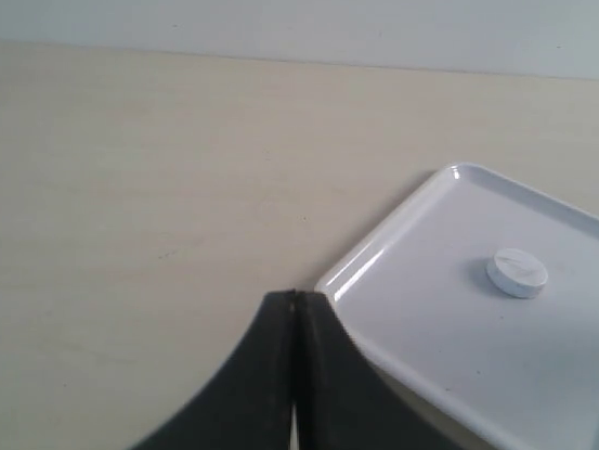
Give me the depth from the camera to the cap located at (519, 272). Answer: 39.2 cm
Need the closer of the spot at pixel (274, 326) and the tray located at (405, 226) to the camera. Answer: The spot at pixel (274, 326)
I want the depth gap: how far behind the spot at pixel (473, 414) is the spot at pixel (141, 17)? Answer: 30.0 cm
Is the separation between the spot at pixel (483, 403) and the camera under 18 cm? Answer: No
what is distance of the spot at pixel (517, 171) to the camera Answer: 52.9 cm
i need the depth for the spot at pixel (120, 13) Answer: 60.6 cm
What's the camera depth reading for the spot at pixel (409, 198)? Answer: 45.6 cm
